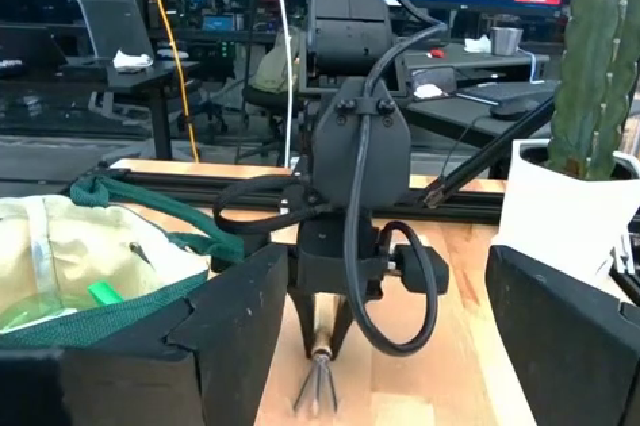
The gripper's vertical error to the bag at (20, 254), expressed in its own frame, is 7.9 centimetres down.
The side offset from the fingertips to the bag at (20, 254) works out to 21.6 centimetres left.
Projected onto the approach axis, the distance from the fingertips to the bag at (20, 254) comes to 14.6 centimetres.
